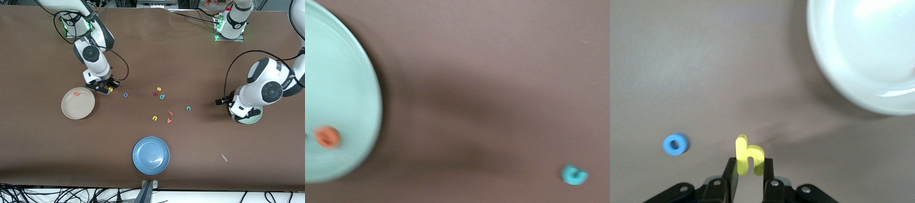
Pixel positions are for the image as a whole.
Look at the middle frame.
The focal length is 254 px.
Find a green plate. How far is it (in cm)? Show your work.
Position in the image: (307, 81)
Edge pixels: (315, 2), (315, 182)
Size in pixels = 182 - 2 = 180 px
Actual size ≈ 18.9 cm
Distance = focal length * actual size / size in pixels = 254 * 18.9 / 180 = 26.7 cm
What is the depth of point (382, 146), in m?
0.300
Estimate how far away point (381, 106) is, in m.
0.257
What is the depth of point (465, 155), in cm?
30.1
